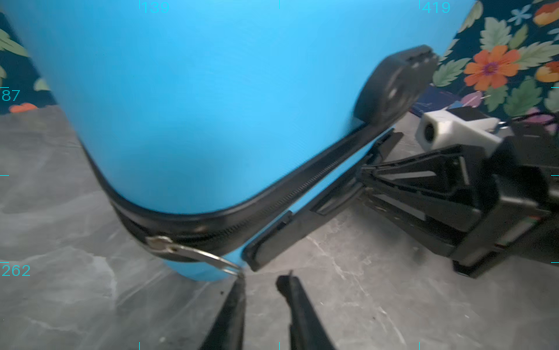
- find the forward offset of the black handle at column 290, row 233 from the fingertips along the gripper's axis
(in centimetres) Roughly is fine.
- 5 centimetres more.
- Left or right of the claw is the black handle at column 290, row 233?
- From what I can see, right.
